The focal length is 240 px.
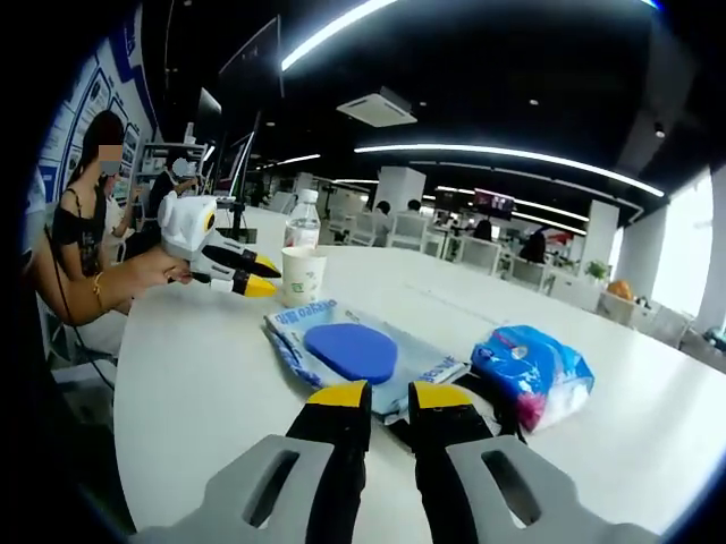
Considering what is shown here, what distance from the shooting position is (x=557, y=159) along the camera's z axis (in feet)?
9.370

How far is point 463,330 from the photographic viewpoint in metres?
0.391

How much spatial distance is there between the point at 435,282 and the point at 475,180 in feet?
16.444

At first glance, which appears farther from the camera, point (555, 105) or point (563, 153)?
point (563, 153)

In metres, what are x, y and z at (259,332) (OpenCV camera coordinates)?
(-0.153, 0.069, 0.257)

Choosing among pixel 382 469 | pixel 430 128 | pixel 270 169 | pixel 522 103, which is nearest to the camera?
pixel 382 469

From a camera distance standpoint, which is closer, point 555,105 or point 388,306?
point 388,306

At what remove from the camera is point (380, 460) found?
0.438ft

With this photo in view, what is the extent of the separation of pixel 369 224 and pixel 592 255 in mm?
4338

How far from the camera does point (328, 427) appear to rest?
0.072 metres

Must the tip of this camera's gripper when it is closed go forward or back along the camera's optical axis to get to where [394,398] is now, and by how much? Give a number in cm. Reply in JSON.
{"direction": "forward", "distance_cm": 5.4}

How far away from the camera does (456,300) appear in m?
0.553

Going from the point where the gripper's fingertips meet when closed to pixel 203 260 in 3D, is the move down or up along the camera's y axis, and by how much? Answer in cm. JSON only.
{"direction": "up", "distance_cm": 7.6}

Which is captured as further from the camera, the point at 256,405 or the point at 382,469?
the point at 256,405

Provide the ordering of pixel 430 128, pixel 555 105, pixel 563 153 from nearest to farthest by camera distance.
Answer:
pixel 555 105 → pixel 563 153 → pixel 430 128

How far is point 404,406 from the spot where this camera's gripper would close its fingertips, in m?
0.060

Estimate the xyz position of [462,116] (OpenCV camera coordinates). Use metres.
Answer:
(1.145, -2.405, 2.917)

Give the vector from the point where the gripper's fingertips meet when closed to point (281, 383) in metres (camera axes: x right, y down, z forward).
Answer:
(-0.106, 0.042, 0.061)

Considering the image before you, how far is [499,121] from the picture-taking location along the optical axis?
2.718 metres

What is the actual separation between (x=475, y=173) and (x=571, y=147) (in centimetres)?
237.7

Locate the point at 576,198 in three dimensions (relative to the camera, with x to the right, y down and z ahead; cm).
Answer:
(404.3, -163.4, 373.1)

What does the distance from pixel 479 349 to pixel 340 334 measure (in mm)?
167

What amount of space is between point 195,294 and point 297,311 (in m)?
0.188

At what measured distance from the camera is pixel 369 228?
376.0 centimetres

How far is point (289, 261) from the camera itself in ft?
1.038

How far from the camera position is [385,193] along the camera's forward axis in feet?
16.300

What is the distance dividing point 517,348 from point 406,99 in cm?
368.9
